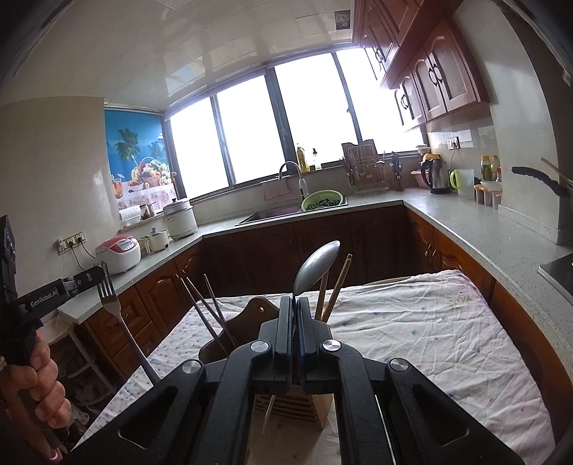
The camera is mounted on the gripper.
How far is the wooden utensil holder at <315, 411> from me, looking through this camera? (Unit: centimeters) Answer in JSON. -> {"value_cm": 20.2}
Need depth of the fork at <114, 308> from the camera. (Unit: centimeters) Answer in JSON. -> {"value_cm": 18.2}
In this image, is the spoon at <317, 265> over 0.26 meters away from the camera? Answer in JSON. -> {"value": false}
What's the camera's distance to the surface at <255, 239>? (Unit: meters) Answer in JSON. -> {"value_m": 1.489}
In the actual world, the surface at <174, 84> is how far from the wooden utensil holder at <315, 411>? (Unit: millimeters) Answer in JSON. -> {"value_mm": 2504}
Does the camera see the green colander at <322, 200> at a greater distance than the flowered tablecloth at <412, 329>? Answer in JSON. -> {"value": true}
